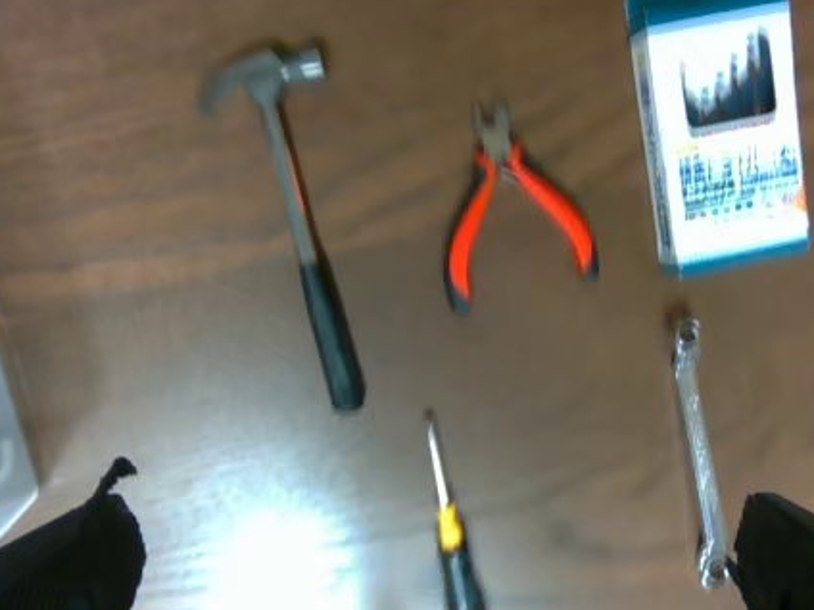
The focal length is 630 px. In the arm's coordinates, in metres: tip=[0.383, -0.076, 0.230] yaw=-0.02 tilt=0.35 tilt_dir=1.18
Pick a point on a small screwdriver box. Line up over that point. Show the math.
Small screwdriver box: at (709, 25)
Spot straight below the gripper: (375, 337)
Offset right in the picture ≈ 0.164 m
Offset up in the picture ≈ 0.158 m
Picture right, in the arm's axes = (cos(yaw), sin(yaw)) = (cos(-0.02), sin(-0.02)) = (1.000, -0.020)
Picture up, in the arm's axes = (-sin(yaw), cos(yaw)) = (0.020, 1.000)
Move = offset right × picture right + offset up × picture up = 0.164 × (1.000, -0.020) + 0.158 × (0.020, 1.000) = (0.167, 0.155) m
New position = tip + move = (0.383, -0.076) + (0.167, 0.155) = (0.550, 0.079) m
Length of the move = √(0.167² + 0.155²) = 0.228 m
Lined up to begin with (within 0.02 m)? 0.228 ≥ 0.02, so no
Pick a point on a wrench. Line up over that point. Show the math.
Wrench: at (713, 530)
Spot straight below the gripper: (375, 337)
Offset right in the picture ≈ 0.197 m
Offset up in the picture ≈ -0.117 m
Picture right, in the arm's axes = (cos(yaw), sin(yaw)) = (cos(-0.02), sin(-0.02)) = (1.000, -0.020)
Picture up, in the arm's axes = (-sin(yaw), cos(yaw)) = (0.020, 1.000)
Move = offset right × picture right + offset up × picture up = 0.197 × (1.000, -0.020) + (-0.117) × (0.020, 1.000) = (0.195, -0.121) m
New position = tip + move = (0.383, -0.076) + (0.195, -0.121) = (0.578, -0.197) m
Length of the move = √(0.195² + (-0.121)²) = 0.229 m
Lined up to begin with (within 0.02 m)? 0.229 ≥ 0.02, so no
